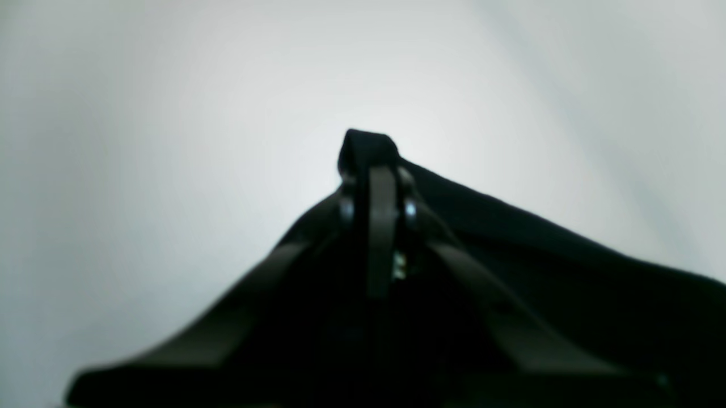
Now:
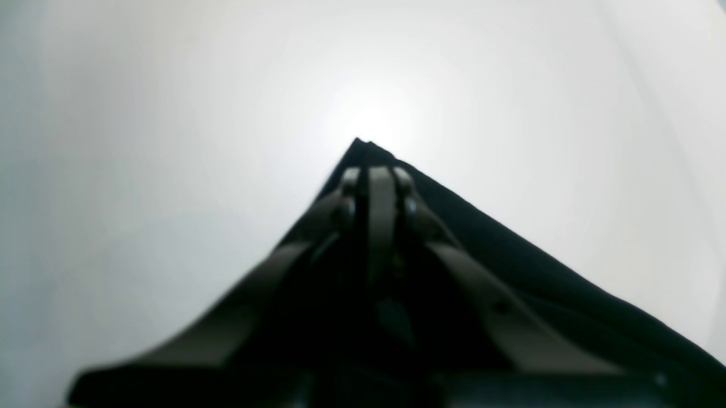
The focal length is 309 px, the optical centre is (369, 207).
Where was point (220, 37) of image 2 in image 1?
out of view
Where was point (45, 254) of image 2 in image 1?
out of view
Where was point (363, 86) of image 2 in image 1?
out of view
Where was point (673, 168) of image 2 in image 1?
out of view
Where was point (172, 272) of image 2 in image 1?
out of view
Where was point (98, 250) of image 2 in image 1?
out of view
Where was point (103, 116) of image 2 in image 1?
out of view
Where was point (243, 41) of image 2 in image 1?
out of view
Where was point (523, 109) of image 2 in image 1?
out of view
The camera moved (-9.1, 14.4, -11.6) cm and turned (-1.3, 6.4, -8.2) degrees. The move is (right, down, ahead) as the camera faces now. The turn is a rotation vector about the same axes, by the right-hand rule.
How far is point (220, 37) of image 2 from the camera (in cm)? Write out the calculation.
Same point in image 1: out of view, so can't triangulate
Estimated depth ≈ 17.7 cm
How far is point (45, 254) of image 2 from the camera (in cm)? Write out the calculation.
Same point in image 1: out of view, so can't triangulate
Estimated depth ≈ 13.7 cm
